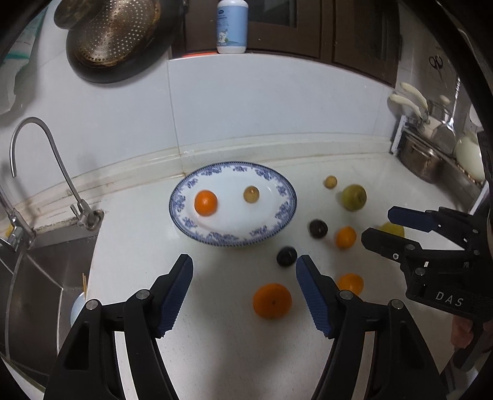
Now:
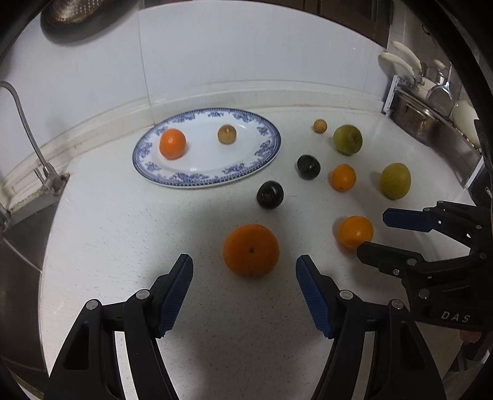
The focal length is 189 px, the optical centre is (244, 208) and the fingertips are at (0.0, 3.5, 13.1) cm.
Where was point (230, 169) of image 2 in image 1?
[255, 231]
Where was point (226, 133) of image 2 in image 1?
[251, 193]
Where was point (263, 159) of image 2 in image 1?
[282, 223]
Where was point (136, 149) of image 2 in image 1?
[172, 202]
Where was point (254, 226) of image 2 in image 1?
[275, 286]
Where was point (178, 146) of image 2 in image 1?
[212, 206]
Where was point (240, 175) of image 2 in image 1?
[264, 238]
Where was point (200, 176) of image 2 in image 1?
[232, 237]
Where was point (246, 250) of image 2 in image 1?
[269, 302]
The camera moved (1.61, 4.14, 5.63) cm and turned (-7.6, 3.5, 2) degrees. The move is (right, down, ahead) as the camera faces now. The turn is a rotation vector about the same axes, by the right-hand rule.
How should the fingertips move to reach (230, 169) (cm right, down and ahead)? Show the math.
Match in image 1: (255, 231)
Lens distortion: small
Corrected for the turn = (255, 231) rotated by (7.6, -3.5, -2) degrees = (244, 206)
Parallax in y = 206 - 169 = 37 px
Pixels from centre = 206 - 208 = -2 px
Depth = (focal length · move down - pixels from centre · move ahead) / parallax = (189 · 4.14 - (-2) · 5.63) / 37 = (782.46 - (-11.26)) / 37 = 793.72 / 37 = 21.5 cm
Right of the camera = (x - centre x) · depth / focal length = (230 - 244) · 21.5 / 189 = -1.6 cm
Down from the camera = (y - centre y) · depth / focal length = (169 - 208) · 21.5 / 189 = -4.4 cm
Offset = (right, down, depth) - fingertips = (-1.6, -4.4, 21.5) - (0.0, 3.5, 13.1) = (-1.6, -7.9, 8.4) cm
Is that point where the fingertips would close? no
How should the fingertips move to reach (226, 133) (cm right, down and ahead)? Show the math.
Match in image 1: (251, 193)
Lens distortion: too large to triangulate
Depth ≈ 24.4 cm
Right of the camera ≈ -2.4 cm
Down from the camera ≈ -10.3 cm
Offset = (right, down, depth) - fingertips = (-2.4, -10.3, 24.4) - (0.0, 3.5, 13.1) = (-2.4, -13.8, 11.3) cm
Is that point where the fingertips would close? no
